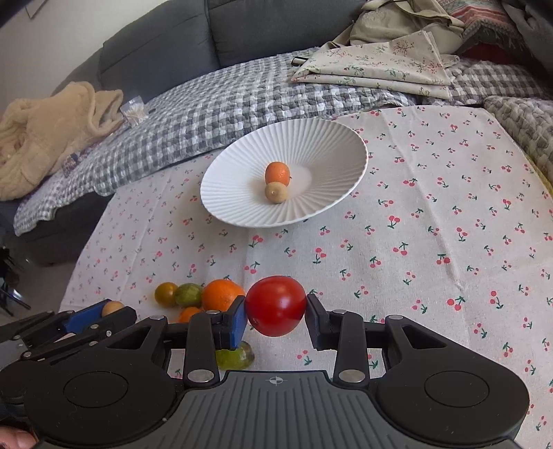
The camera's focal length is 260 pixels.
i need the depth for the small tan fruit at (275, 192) 29.4 cm.
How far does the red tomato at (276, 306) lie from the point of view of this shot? 12.2 cm.
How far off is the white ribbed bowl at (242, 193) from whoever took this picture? 32.9 cm.
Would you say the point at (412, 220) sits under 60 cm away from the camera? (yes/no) Yes.
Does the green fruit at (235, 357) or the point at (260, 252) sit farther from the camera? The point at (260, 252).
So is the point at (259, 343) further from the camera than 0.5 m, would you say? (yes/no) No.
